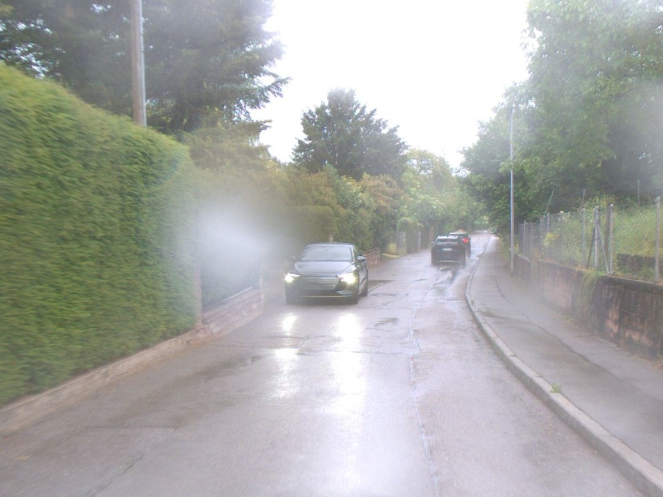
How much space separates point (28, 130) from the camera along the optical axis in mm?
7596

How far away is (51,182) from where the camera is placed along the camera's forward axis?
319 inches

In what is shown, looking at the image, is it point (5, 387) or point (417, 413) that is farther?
point (417, 413)

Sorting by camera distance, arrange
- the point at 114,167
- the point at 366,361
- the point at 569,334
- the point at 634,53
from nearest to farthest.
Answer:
the point at 114,167 < the point at 366,361 < the point at 569,334 < the point at 634,53

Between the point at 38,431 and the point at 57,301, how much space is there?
1.19 m

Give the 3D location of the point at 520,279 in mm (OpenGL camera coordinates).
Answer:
(6215, -977, -29824)

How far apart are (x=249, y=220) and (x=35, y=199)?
969cm

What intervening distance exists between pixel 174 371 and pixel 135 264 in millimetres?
1345

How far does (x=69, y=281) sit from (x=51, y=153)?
52.0 inches

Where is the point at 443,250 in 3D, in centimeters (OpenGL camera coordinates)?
(582, -9, -4723)

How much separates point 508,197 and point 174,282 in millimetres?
27311

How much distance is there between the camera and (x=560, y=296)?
62.7 feet

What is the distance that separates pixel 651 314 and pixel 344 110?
35.3m

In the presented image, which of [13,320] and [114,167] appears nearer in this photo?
[13,320]

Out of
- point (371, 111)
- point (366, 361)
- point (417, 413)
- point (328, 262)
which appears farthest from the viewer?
point (371, 111)

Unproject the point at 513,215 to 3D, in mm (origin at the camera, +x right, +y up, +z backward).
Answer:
(6941, 1200, -34598)

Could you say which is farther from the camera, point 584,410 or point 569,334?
point 569,334

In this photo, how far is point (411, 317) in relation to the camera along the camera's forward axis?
1941 centimetres

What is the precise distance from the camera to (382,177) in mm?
44680

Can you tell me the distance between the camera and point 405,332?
16.5 m

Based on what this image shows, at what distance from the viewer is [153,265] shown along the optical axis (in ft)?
38.8

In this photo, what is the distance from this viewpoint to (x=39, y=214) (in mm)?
7853

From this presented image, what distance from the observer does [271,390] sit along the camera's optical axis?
10.1 meters
